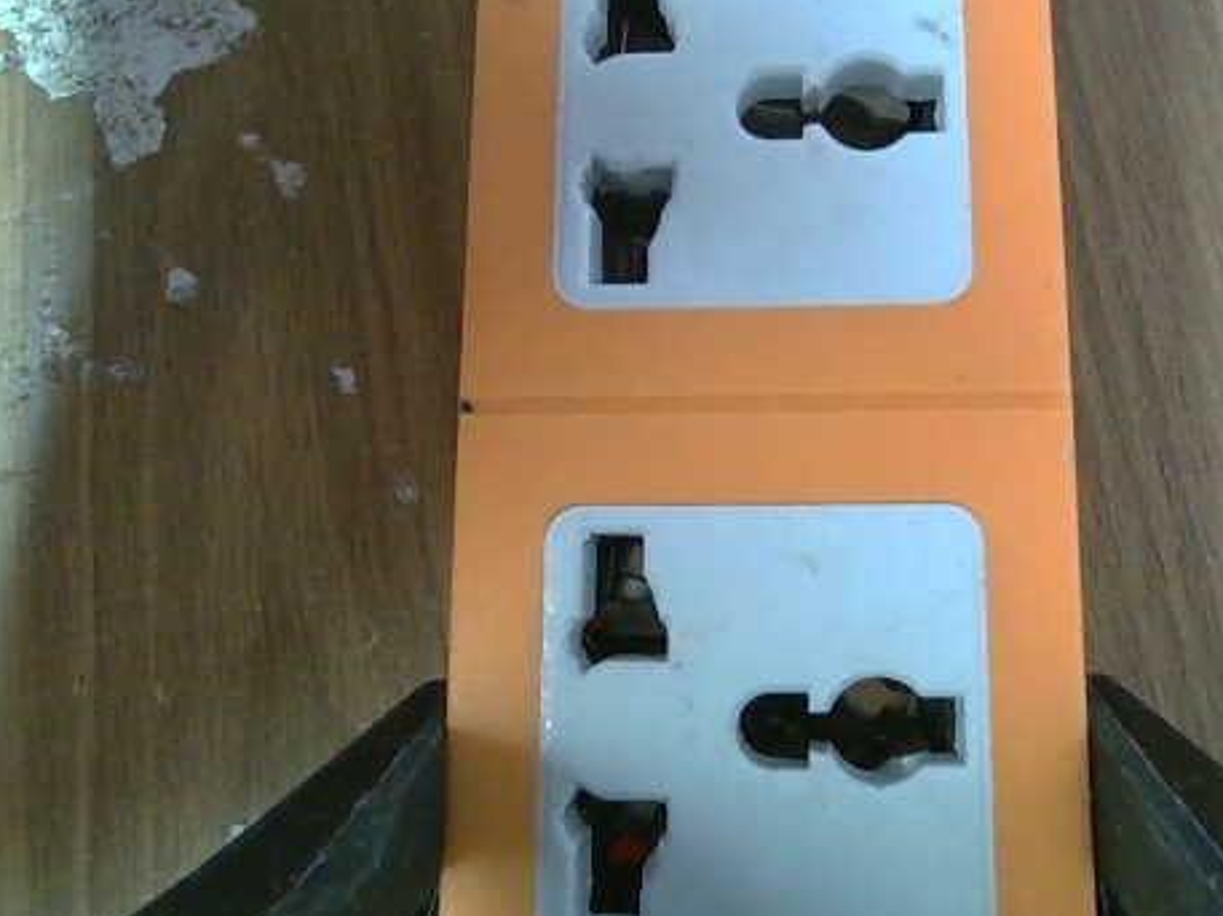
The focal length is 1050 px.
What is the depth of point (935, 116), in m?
0.089
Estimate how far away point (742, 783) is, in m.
0.078
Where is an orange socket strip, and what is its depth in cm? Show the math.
Pixel: (937, 403)
Opposite edges: (464, 374), (1066, 374)
Apparent size = 1066 - 464 = 602 px
True size ~ 4.8 cm
Depth = focal length * true size / apparent size = 1050 * 4.8 / 602 = 8.4 cm
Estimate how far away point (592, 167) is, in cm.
8.6
